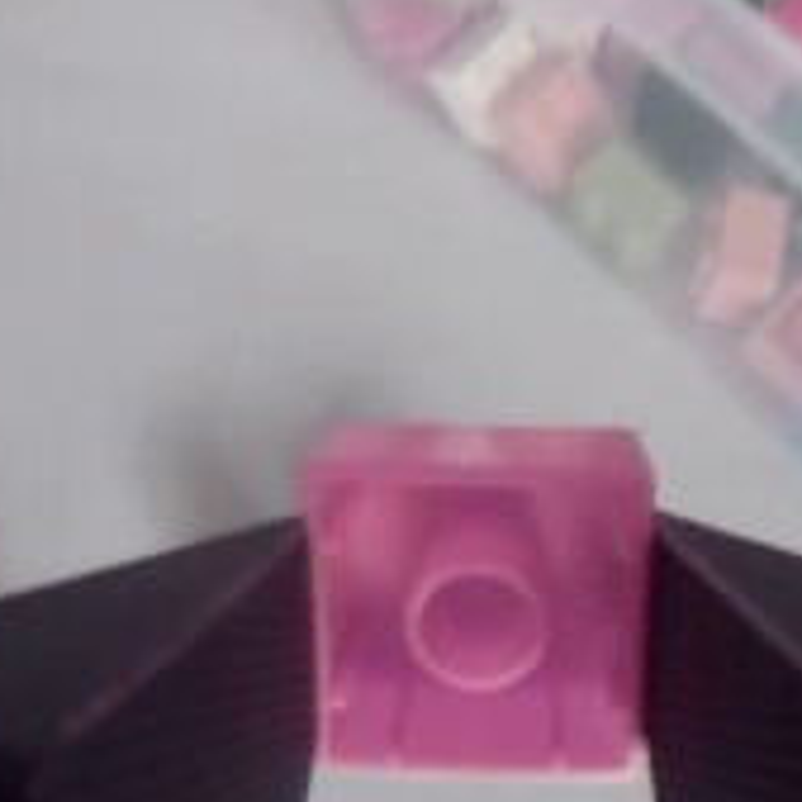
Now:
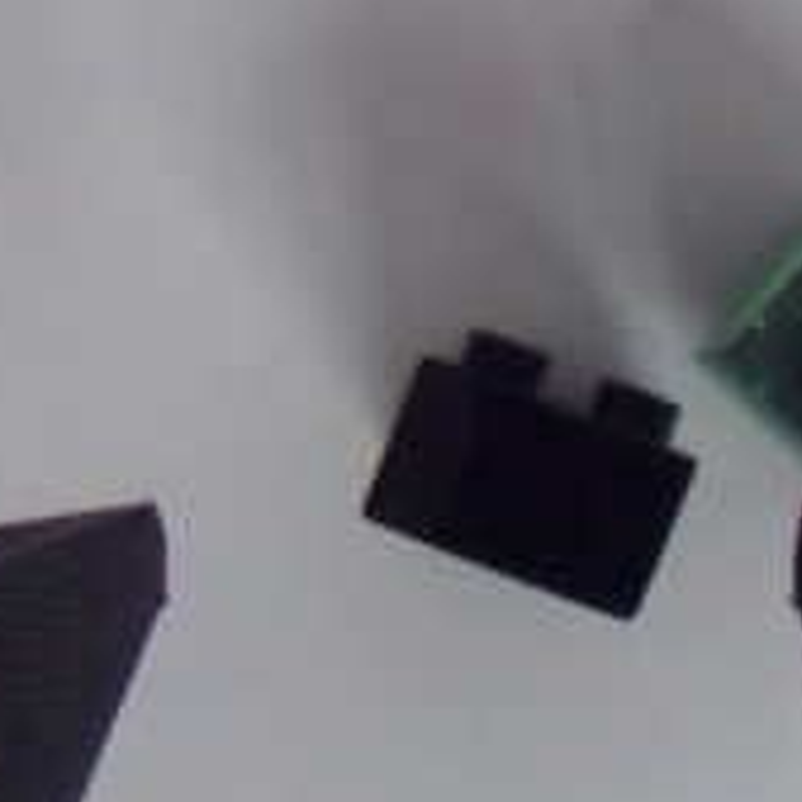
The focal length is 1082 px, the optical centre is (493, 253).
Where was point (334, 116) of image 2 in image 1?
[192, 465]
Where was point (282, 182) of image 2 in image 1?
[167, 492]
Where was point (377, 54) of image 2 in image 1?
[213, 439]
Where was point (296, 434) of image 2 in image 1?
hidden
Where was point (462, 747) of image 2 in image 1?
hidden
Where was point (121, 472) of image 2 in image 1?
hidden
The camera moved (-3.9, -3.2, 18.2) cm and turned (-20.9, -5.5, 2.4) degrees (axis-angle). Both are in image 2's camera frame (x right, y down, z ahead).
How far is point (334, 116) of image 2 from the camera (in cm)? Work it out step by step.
Match in image 1: (192, 465)
Lens distortion: too large to triangulate
Depth ≈ 14.9 cm
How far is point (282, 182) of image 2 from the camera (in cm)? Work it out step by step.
Match in image 1: (167, 492)
Lens distortion: too large to triangulate
Depth ≈ 14.9 cm
